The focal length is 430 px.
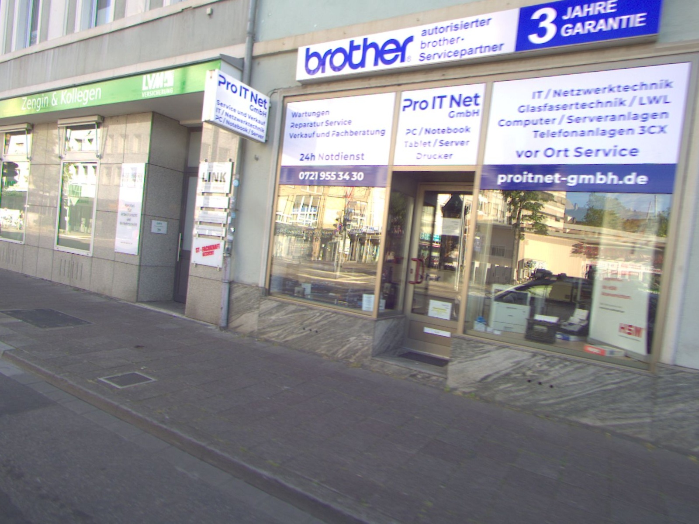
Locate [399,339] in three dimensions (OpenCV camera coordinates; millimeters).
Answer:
(680, 1000, 5779)

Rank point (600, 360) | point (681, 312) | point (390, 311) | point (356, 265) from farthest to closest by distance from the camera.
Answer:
1. point (356, 265)
2. point (390, 311)
3. point (600, 360)
4. point (681, 312)

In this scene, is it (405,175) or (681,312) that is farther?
(405,175)

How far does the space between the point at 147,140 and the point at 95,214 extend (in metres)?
1.99

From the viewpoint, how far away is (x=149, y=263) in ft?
25.6

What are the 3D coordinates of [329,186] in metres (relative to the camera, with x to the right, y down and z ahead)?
(-0.25, -0.94, 5.62)

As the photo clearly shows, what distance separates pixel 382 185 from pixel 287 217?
5.82ft

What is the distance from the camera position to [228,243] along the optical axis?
633cm

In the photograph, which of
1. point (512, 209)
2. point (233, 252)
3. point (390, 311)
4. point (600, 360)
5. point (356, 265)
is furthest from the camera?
point (512, 209)

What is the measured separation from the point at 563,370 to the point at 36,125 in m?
11.3

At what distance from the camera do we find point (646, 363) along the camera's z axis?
389cm

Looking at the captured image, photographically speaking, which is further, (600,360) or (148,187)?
(148,187)

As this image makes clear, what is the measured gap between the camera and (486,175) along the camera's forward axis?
15.0 ft

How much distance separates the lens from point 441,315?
5.62 metres

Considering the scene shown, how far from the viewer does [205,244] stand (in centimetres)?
673

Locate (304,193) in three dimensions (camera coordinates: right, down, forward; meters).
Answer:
(-0.69, -1.00, 6.64)

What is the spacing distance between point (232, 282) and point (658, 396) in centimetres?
528

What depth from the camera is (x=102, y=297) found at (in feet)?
26.6

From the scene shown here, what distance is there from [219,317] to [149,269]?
2.17 m

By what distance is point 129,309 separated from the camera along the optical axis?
720cm

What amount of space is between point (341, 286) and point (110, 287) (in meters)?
4.55

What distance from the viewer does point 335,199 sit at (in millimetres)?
7962

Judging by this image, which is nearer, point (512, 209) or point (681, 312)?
point (681, 312)
